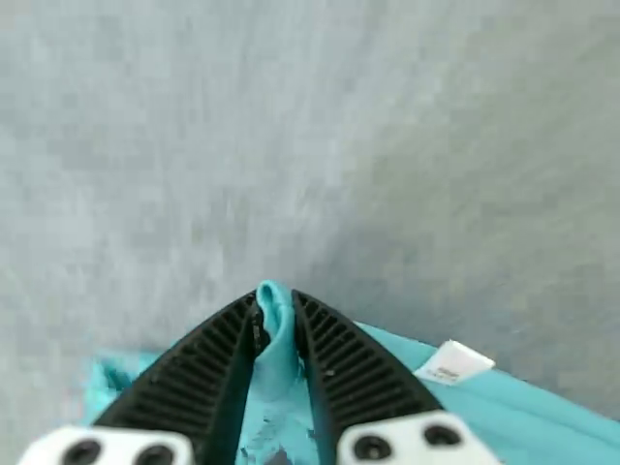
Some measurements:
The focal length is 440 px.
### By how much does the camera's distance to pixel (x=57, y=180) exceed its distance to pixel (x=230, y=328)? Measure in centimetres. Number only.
8.8

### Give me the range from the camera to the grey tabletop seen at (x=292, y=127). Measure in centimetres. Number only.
20.0

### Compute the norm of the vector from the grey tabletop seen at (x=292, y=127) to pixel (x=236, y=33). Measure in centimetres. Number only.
4.5

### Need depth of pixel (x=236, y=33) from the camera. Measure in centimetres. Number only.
18.7

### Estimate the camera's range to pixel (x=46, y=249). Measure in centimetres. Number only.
20.7

